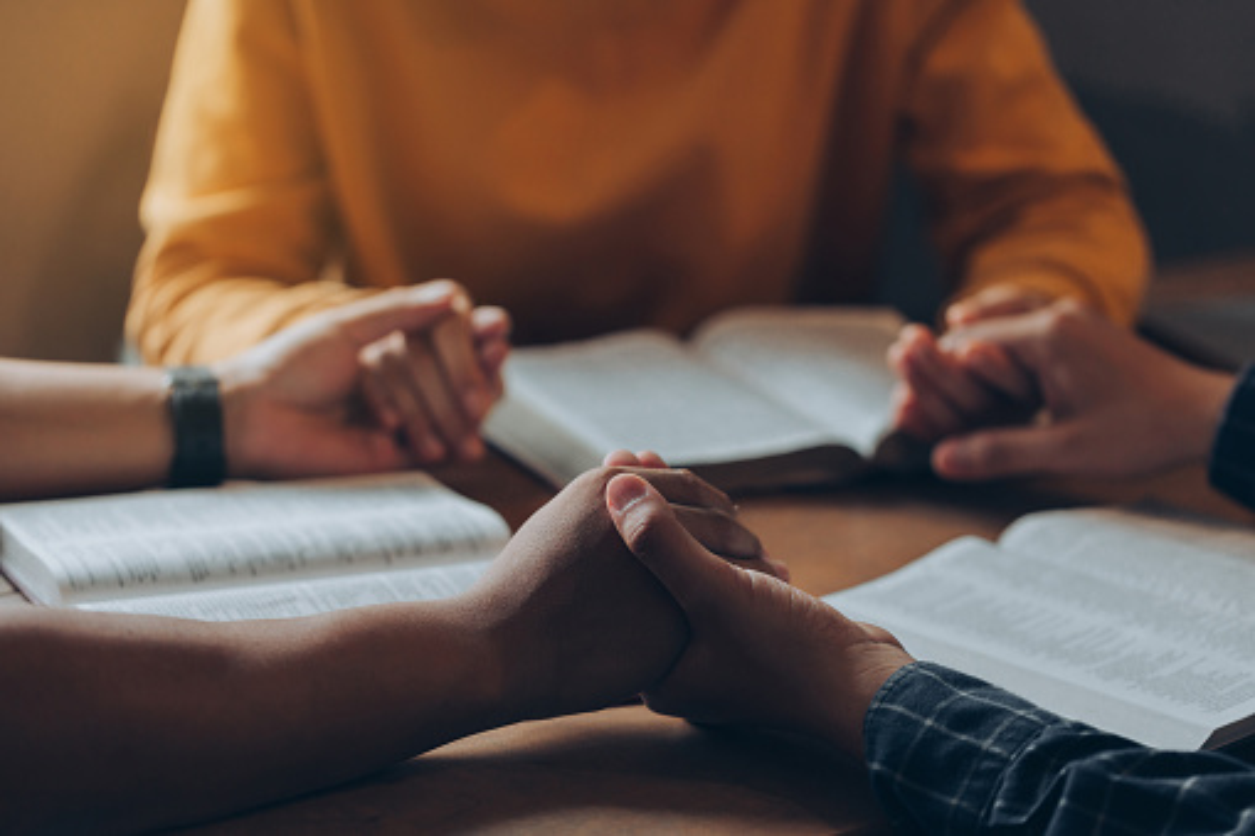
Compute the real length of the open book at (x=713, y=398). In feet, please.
0.8 feet.

